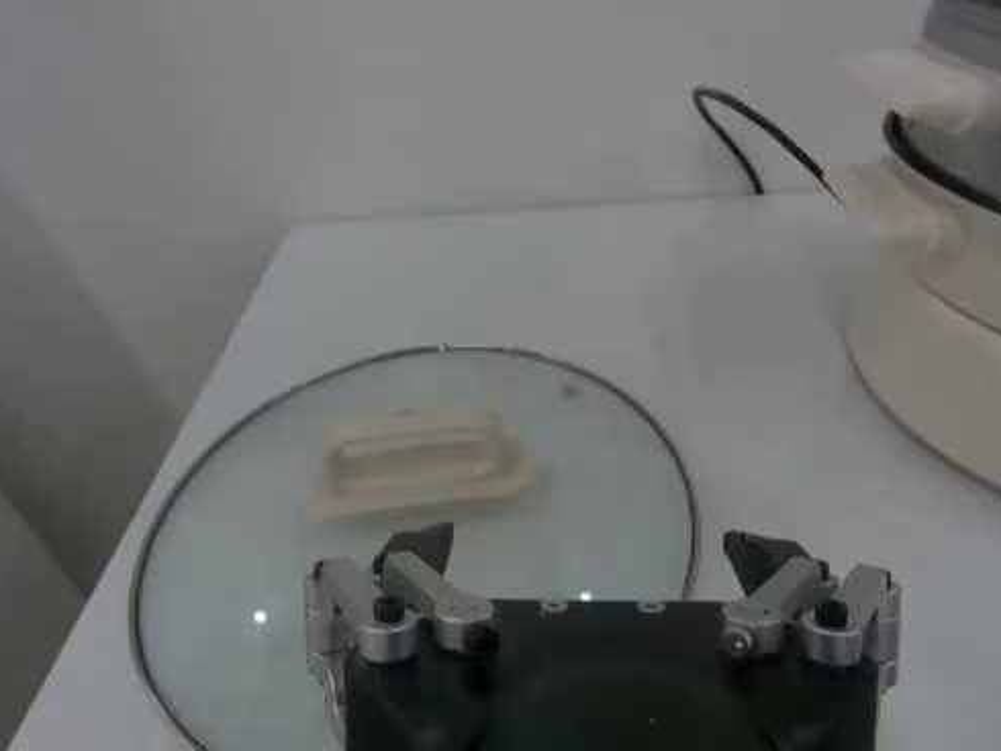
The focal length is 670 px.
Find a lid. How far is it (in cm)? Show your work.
Position in the image: (585, 531)
Opposite edges: (133, 647), (651, 420)
Size in the image = sqrt((651 - 133)**2 + (647 - 420)**2) = 566 px
Actual size ~ 28.6 cm
Distance from the camera = focal length * actual size / size in the image = 670 * 28.6 / 566 = 33.9 cm
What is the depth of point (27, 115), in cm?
56.1
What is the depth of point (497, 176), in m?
0.630
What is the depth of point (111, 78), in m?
0.550
